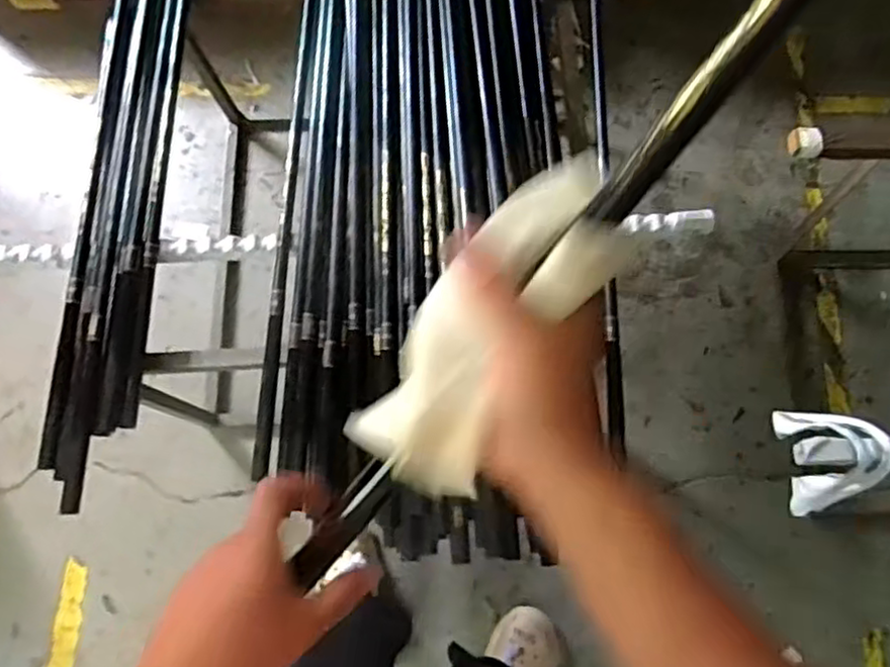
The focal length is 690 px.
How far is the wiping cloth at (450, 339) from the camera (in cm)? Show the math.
Edge pixels: (600, 169), (395, 476)
True size ≈ 16.6 cm
Size in the image = √((600 - 395)² + (476 - 169)²) = 369 px
Depth = focal length × true size / size in the image = 690 × 16.6 / 369 = 31.0 cm
